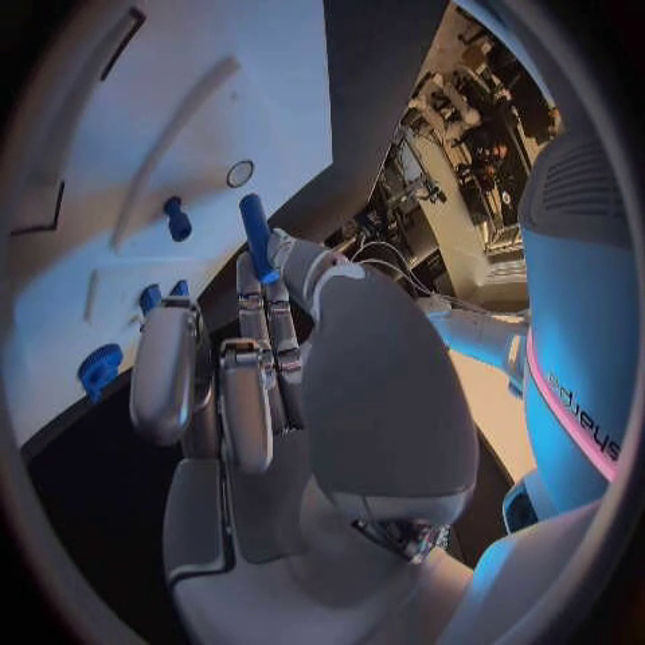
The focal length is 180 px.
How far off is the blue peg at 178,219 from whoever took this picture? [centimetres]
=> 8 centimetres
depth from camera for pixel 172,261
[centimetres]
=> 13 centimetres
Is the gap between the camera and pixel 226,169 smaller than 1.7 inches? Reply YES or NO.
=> NO
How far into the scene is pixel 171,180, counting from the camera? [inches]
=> 3 inches
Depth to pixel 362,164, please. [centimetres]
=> 25 centimetres
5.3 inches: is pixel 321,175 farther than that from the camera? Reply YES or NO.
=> YES
